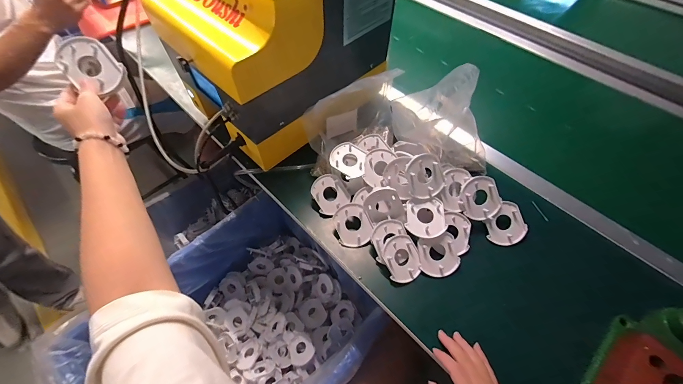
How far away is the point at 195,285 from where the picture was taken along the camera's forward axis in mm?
711

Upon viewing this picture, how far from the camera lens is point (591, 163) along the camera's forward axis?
1.016 m

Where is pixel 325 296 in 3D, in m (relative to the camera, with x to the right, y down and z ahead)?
(-0.042, 0.271, 0.759)

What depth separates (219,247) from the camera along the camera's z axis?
2.303 ft

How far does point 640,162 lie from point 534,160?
0.372 meters

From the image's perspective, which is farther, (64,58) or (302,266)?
(302,266)

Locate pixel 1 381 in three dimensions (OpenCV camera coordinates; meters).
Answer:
(-1.431, 0.797, 1.231)

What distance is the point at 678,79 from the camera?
789 mm

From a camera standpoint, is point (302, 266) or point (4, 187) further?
point (4, 187)

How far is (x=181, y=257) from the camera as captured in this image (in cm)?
63.0

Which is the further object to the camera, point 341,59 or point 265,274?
point 265,274

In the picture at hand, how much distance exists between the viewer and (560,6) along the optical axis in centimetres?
131.6

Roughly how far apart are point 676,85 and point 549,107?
11.32 inches

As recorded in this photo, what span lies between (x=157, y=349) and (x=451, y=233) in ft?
1.292

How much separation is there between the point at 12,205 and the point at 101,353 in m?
1.887

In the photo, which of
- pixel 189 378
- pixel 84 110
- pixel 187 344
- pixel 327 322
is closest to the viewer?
pixel 189 378

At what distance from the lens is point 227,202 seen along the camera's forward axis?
43.38 inches

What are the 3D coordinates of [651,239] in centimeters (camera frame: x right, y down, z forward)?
(106.3, 16.2, 100.5)

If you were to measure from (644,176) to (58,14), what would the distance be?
1.616m

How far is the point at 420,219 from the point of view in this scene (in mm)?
459

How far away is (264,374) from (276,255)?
28.2 centimetres

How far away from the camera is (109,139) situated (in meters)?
0.340

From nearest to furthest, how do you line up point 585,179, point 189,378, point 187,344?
point 189,378 → point 187,344 → point 585,179
